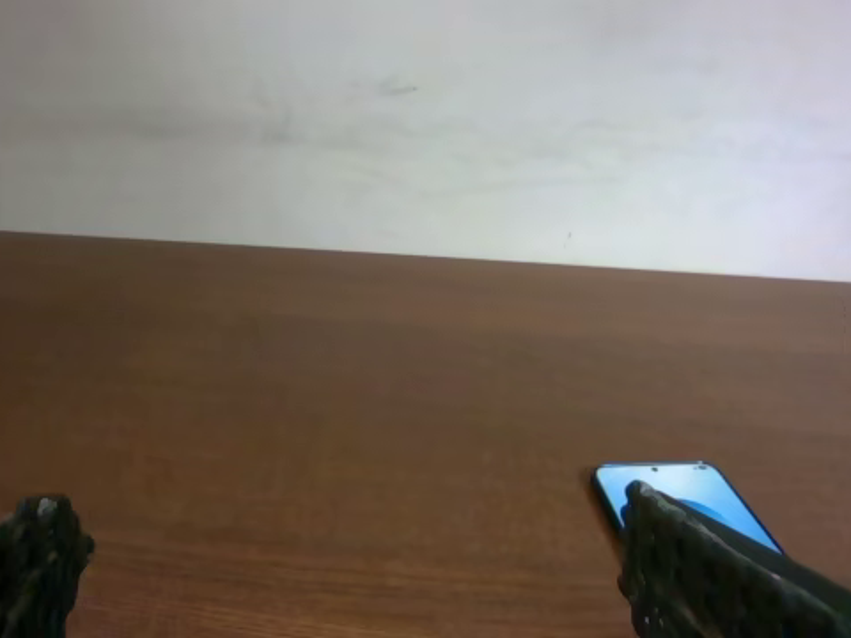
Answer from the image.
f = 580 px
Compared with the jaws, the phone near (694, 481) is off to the right.
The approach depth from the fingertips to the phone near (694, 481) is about 0.185 m.
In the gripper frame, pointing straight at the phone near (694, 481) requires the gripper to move down.
